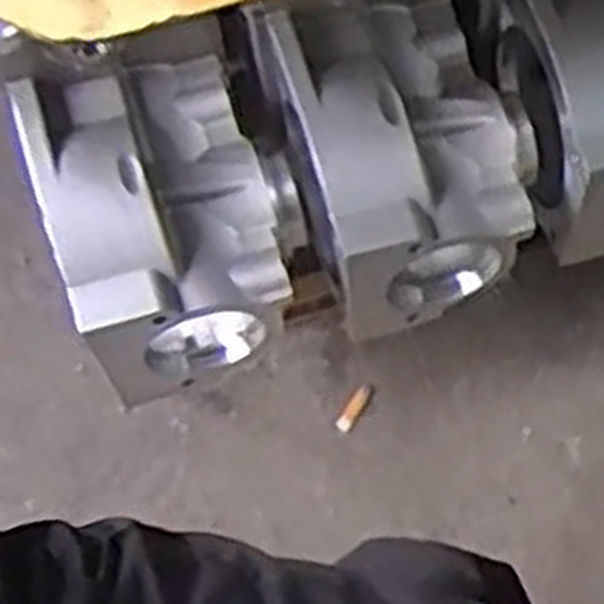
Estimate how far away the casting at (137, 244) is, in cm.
80.2
